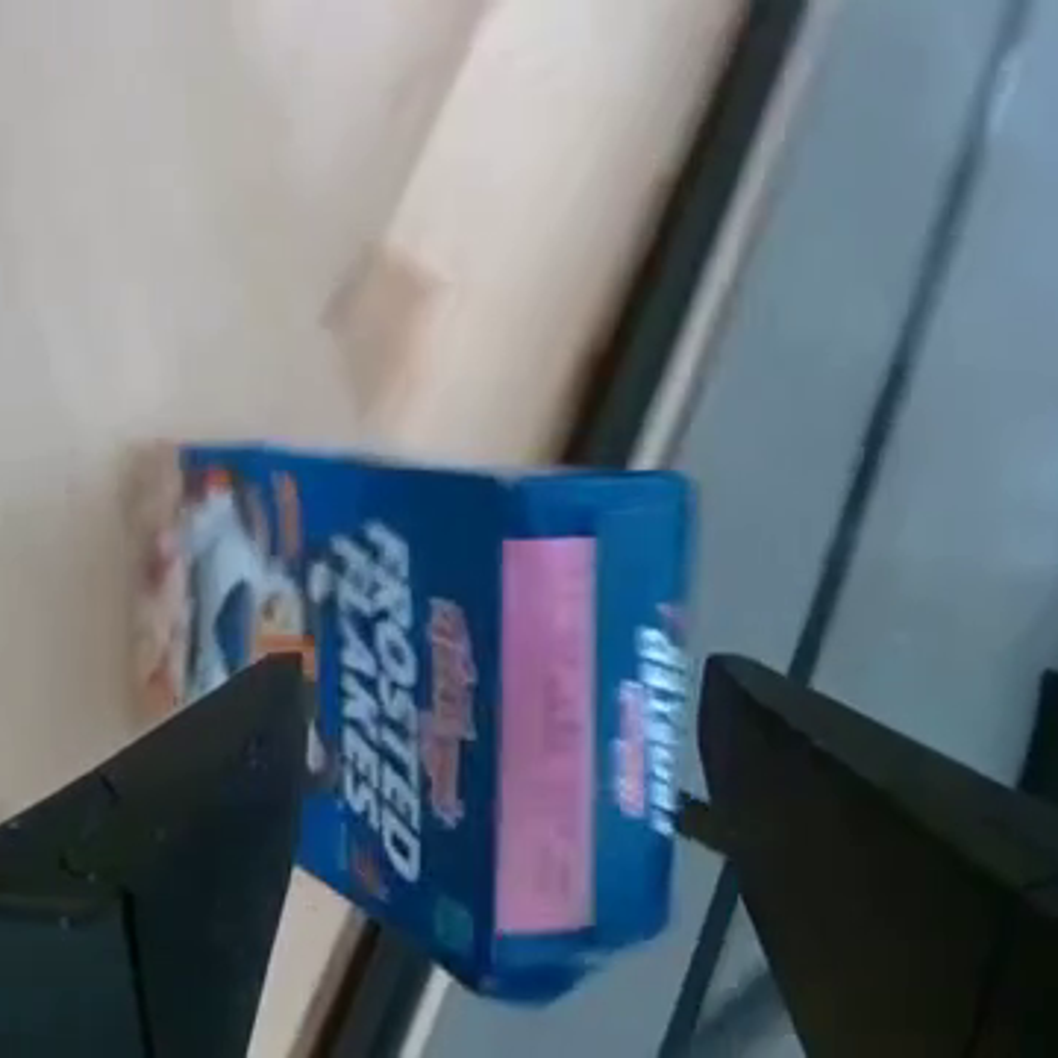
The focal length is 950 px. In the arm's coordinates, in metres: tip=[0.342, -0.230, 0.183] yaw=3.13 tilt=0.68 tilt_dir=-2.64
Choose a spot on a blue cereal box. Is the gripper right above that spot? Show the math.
Blue cereal box: pixel (439, 721)
Spot straight below the gripper: (466, 682)
Offset right in the image: about 0.000 m
Offset up in the image: about -0.006 m
Image right, in the arm's axes = (cos(yaw), sin(yaw)) = (cos(3.13), sin(3.13)) = (-1.000, 0.012)
Image up, in the arm's axes = (-sin(yaw), cos(yaw)) = (-0.012, -1.000)
Move = offset right * image right + offset up * image up = 0.000 * (-1.000, 0.012) + (-0.006) * (-0.012, -1.000) = (0.000, 0.006) m
New position = tip + move = (0.342, -0.230) + (0.000, 0.006) = (0.342, -0.224) m
Distance to move = sqrt(0.000^2 + 0.006^2) = 0.006 m
Lined up (within 0.02 m)? 0.006 < 0.02, so yes
